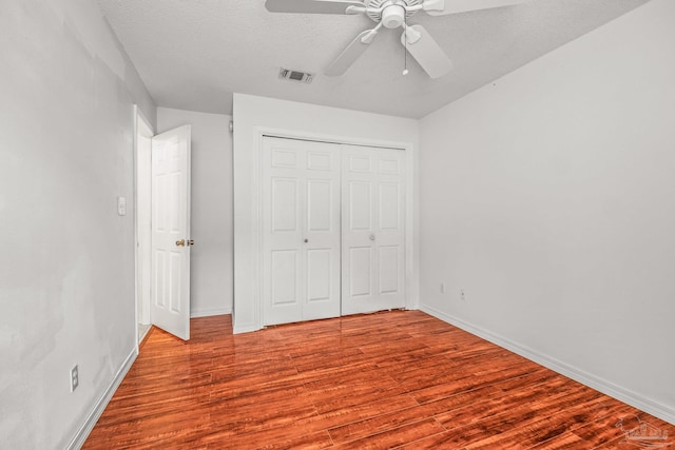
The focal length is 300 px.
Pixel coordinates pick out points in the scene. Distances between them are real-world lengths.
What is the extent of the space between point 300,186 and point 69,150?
215 cm

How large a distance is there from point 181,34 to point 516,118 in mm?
2768

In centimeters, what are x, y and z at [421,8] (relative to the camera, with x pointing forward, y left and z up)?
(159, -44, 113)

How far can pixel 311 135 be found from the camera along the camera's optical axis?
11.3 ft

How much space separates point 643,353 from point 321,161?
10.1 feet

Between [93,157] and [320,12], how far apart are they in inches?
60.9

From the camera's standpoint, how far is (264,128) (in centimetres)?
325

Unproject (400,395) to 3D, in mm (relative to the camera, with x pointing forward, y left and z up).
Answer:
(2023, -418, -1139)

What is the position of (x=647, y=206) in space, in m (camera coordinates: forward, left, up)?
(1.87, -1.91, 0.12)

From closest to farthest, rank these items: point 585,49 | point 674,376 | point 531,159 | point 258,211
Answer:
point 674,376
point 585,49
point 531,159
point 258,211

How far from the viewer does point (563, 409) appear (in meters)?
1.87

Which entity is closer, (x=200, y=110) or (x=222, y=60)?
(x=222, y=60)

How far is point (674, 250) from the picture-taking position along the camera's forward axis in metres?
1.77

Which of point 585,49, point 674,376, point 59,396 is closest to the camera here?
point 59,396

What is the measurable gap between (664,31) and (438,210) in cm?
220

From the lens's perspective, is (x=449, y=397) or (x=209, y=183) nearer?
(x=449, y=397)

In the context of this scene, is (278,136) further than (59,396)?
Yes

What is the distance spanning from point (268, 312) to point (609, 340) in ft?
9.56

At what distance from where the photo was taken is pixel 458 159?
131 inches

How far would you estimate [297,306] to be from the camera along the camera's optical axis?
3477mm

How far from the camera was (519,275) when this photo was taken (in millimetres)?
2674

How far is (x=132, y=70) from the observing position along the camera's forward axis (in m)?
2.56

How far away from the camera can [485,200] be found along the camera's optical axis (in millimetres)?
3008
